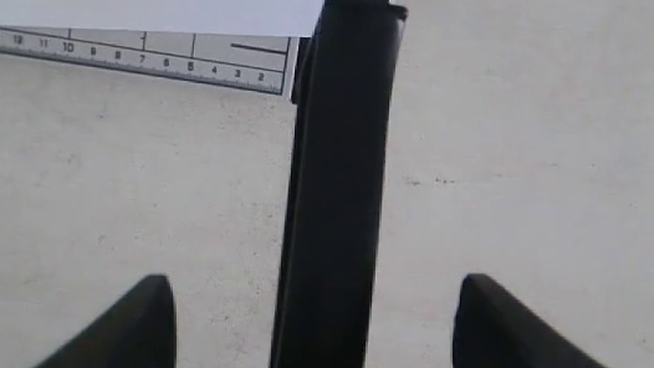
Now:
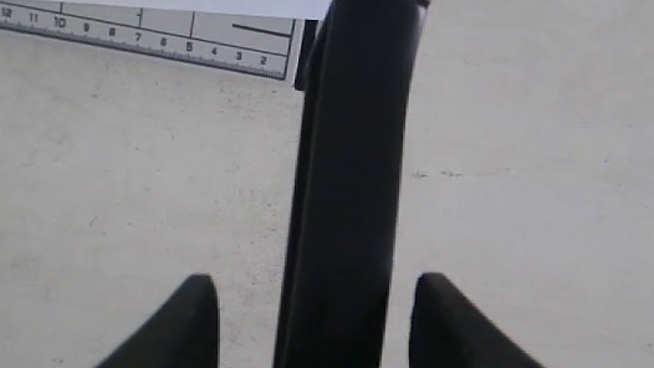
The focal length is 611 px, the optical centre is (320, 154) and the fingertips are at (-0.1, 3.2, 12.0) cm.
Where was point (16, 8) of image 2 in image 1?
[27, 35]
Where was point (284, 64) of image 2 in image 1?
[280, 79]
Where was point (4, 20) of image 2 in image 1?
[15, 47]
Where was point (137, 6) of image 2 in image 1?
[140, 30]
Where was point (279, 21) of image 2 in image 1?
[275, 40]
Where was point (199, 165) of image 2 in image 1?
[203, 180]
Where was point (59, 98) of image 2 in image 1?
[67, 120]
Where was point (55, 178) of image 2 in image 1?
[64, 197]
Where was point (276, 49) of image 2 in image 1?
[273, 65]
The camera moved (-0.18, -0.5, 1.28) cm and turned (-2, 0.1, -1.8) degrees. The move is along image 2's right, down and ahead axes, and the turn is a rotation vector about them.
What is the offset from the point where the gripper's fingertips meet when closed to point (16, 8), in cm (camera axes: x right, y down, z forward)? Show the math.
In image 1: (27, 35)
Lens distortion: small, but the shift is too small to rely on once the turn is undone
Estimated depth ~ 24.2 cm
Right of the camera ~ -11.9 cm
Down from the camera ~ -5.7 cm
From the fingertips = (right, down, depth) - fingertips = (-11.9, -5.7, 24.2) - (-0.1, 3.2, 12.0) = (-11.8, -8.9, 12.2) cm
Between the fingers? no
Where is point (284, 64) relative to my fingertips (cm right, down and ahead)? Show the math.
In image 1: (280, 79)
Lens distortion: small
Without the rotation = (280, 79) rotated by (2, -0.1, 1.8) degrees = (281, 56)
Disparity in y = 56 - 64 = -8 px, too small to triangulate
Estimated depth ~ 25.2 cm
Right of the camera = (x - centre x) * depth / focal length = (284 - 320) * 25.2 / 611 = -1.5 cm
Down from the camera = (y - centre y) * depth / focal length = (64 - 154) * 25.2 / 611 = -3.7 cm
From the fingertips = (right, down, depth) - fingertips = (-1.5, -3.7, 25.2) - (-0.1, 3.2, 12.0) = (-1.4, -6.9, 13.2) cm
Between the fingers? no
